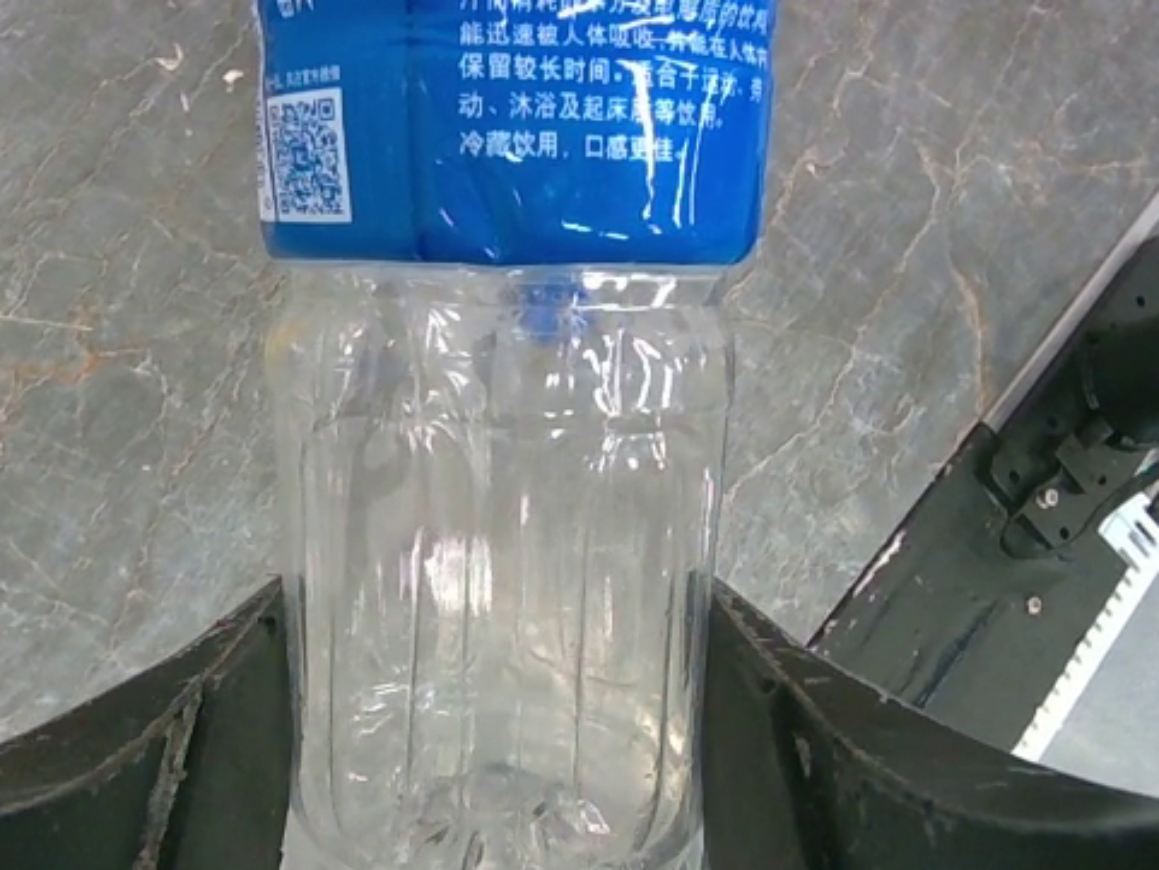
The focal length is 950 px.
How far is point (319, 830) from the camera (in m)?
0.125
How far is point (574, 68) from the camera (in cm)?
9.0
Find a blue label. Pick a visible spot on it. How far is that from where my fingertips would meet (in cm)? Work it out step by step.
Where the fingertips would meet: pixel (497, 602), depth: about 14.9 cm
Blue label: pixel (514, 78), depth: about 9.1 cm
Forward = object depth - fingertip depth = 9.1 - 14.9 = -5.8 cm
Right of the fingertips: about 0.2 cm
Down from the fingertips: about -5.8 cm
Total distance = sqrt(forward^2 + right^2 + down^2) = sqrt((-5.8)^2 + 0.2^2 + (-5.8)^2) = 8.2 cm
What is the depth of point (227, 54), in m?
0.390
